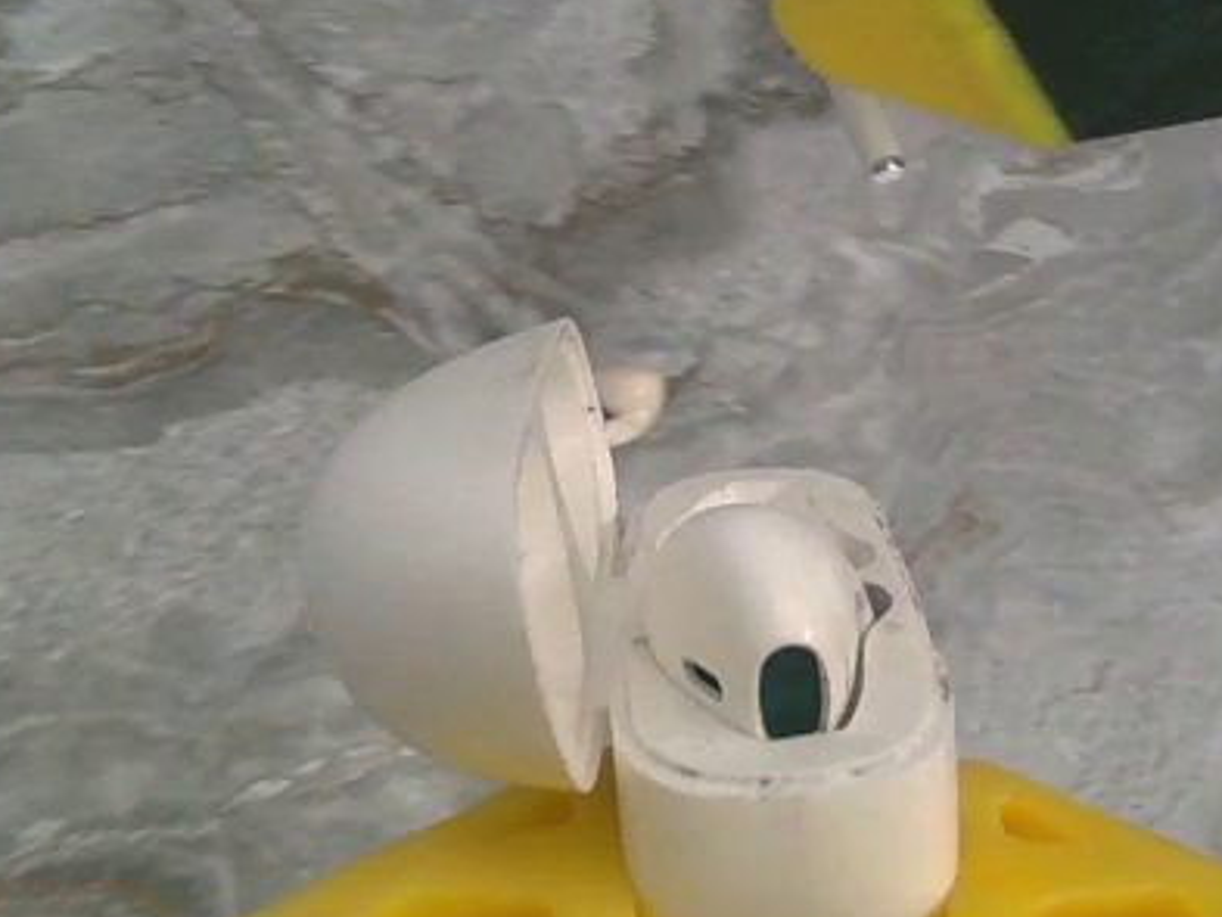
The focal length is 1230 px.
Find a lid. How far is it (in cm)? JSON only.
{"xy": [461, 520], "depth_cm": 6.4}
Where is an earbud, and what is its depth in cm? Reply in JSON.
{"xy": [750, 598], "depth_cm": 6.8}
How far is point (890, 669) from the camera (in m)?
0.071
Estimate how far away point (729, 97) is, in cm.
41.2
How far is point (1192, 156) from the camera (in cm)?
48.4
